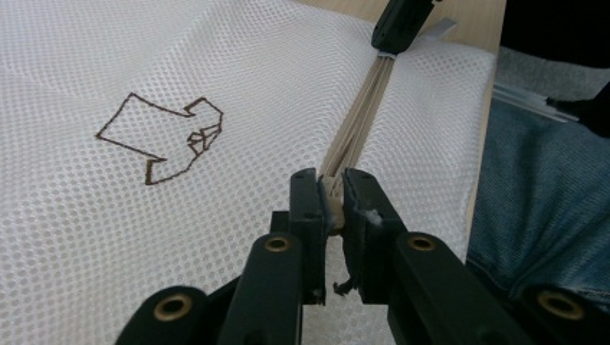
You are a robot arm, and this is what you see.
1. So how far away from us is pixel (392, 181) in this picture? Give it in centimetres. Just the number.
16.6
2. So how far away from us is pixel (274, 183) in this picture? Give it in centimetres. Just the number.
16.5
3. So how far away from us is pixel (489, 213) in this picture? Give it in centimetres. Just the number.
25.8
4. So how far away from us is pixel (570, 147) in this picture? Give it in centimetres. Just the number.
25.2
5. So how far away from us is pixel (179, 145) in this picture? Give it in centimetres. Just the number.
17.4
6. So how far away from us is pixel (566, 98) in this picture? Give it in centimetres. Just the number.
135.1
